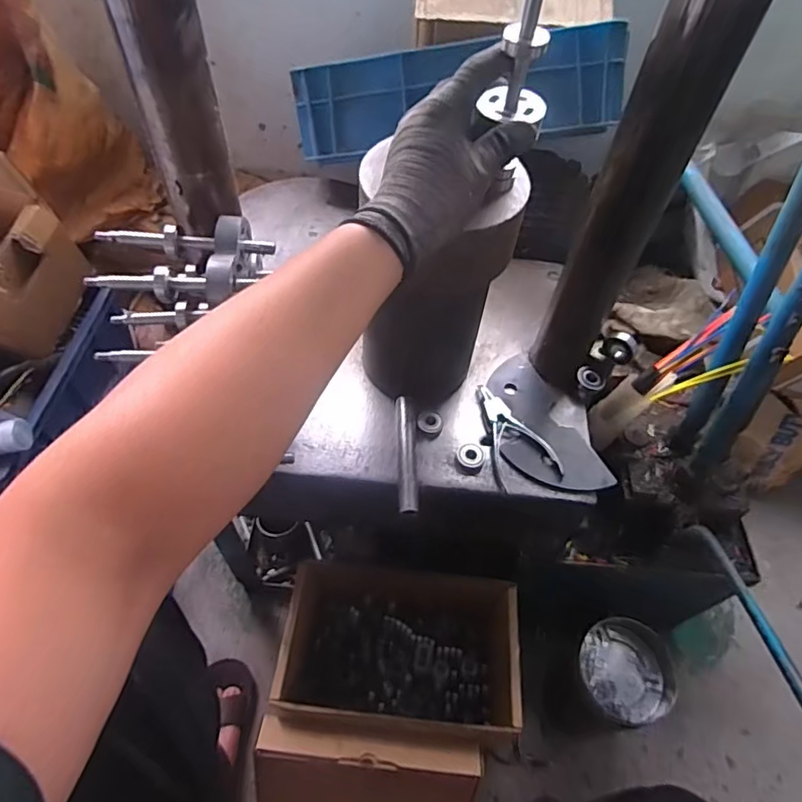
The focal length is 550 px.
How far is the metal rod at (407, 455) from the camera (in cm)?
59.4
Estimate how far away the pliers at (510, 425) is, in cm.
62.1
